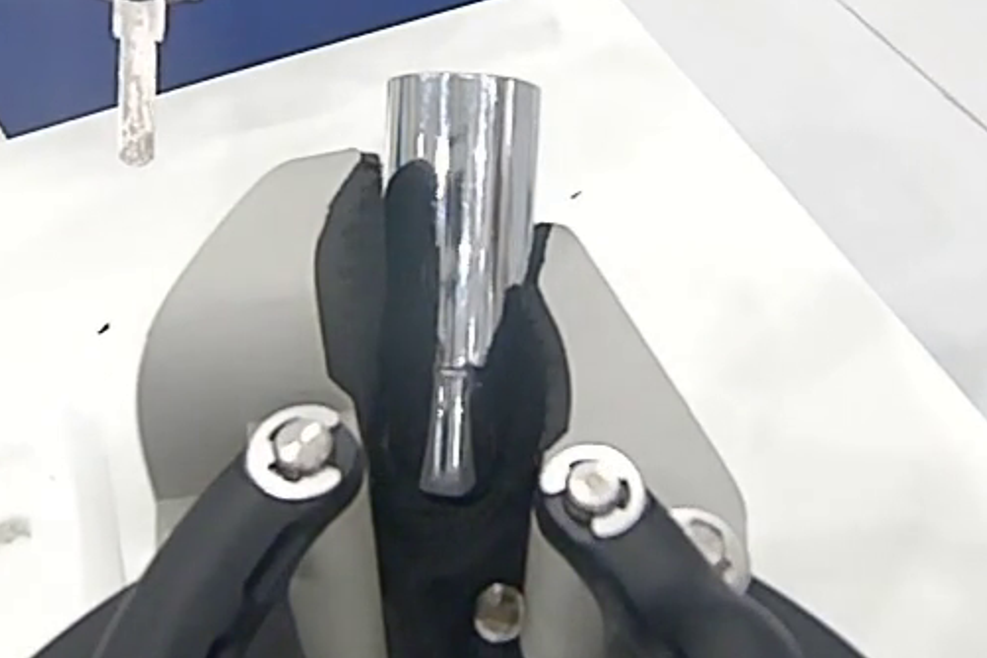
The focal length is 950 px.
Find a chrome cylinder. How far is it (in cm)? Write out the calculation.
Location: (475, 131)
Edge pixels: (451, 495), (463, 74)
Size in the image = sqrt((463 - 451)**2 + (495 - 74)**2) = 421 px
Actual size ~ 5.0 cm
Depth = focal length * actual size / size in the image = 950 * 5.0 / 421 = 11.3 cm
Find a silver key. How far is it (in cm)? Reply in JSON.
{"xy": [132, 16], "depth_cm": 19.7}
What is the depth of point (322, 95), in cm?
60.6
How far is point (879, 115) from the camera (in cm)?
145.9
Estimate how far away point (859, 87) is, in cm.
150.9
